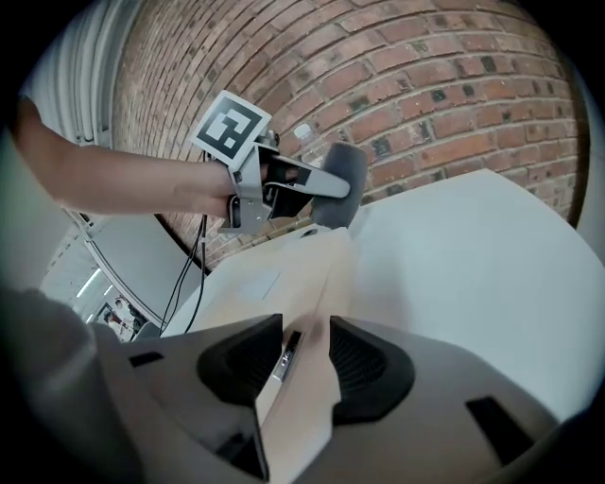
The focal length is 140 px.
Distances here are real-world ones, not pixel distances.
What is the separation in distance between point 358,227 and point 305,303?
0.723 feet

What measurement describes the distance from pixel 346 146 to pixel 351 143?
0.177m

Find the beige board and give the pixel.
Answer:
[284, 274]

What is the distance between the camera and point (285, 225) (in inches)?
20.21

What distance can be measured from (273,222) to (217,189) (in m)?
0.384

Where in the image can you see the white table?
(474, 254)

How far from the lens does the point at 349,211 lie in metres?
0.192

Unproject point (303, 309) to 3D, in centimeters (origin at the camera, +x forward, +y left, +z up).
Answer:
(11.7, 0.1, -5.6)

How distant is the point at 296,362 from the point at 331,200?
0.597ft

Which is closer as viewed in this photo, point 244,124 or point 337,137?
point 244,124

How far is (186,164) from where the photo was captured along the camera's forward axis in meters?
0.124

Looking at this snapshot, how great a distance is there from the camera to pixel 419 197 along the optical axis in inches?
9.51

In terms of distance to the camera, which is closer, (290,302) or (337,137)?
(290,302)

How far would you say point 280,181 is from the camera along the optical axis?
0.513ft

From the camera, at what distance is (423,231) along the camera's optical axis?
179 mm

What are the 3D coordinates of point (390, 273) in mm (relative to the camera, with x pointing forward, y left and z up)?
(166, -111, -37)

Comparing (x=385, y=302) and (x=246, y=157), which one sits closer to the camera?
(x=246, y=157)

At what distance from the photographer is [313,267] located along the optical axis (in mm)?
144

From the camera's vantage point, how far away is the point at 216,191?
14.3cm
